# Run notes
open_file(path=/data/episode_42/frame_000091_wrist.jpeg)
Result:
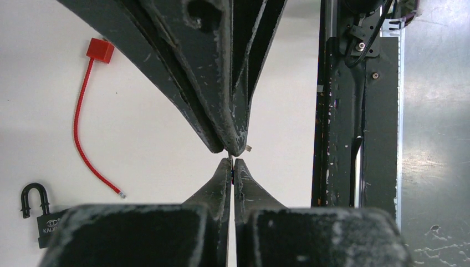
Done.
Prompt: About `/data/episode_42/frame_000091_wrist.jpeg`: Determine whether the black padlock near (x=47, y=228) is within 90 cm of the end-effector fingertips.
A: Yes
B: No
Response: A: Yes

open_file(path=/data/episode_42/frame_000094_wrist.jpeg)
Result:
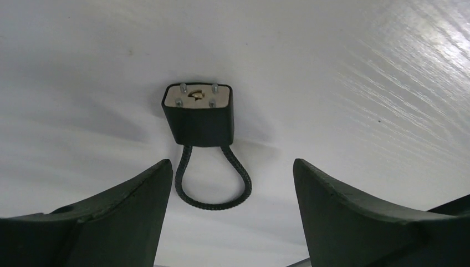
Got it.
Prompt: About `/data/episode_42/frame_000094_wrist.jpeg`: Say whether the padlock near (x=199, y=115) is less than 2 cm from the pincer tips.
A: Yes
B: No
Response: B: No

